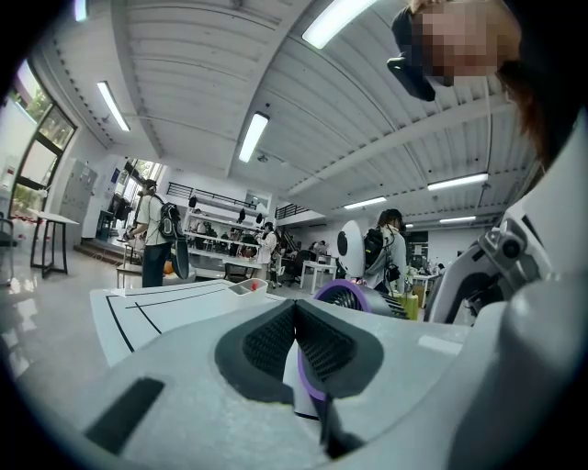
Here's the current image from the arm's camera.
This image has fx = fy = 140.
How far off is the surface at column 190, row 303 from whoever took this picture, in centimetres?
Looks like 35.0 cm.
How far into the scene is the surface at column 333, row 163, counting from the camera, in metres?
Depth: 2.695 m.
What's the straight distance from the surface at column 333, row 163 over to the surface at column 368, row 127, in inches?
Looks like 43.3 in.
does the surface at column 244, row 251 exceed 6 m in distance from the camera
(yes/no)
no
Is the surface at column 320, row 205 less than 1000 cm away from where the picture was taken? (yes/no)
yes
